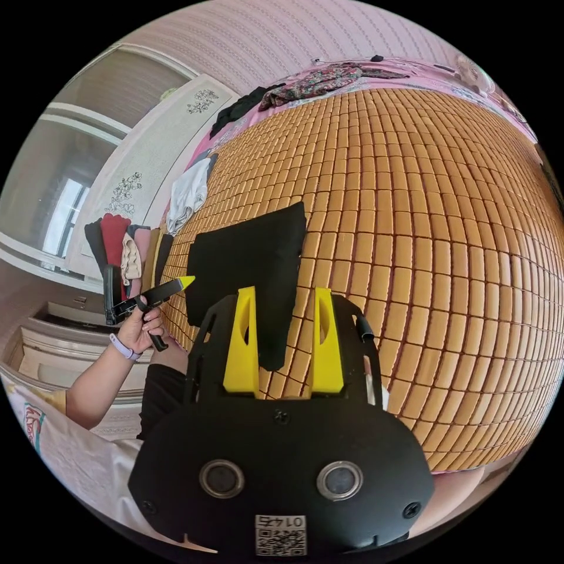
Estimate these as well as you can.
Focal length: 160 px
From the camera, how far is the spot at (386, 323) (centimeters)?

14.1 cm or so.

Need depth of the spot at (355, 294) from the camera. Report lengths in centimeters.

Maybe 16.4 cm.

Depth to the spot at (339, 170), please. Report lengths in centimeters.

19.8 cm or so.

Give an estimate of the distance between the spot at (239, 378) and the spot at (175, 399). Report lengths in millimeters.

Estimated: 338 mm.

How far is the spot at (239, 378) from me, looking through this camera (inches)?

Approximately 2.4 in.

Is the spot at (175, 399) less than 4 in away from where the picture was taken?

No

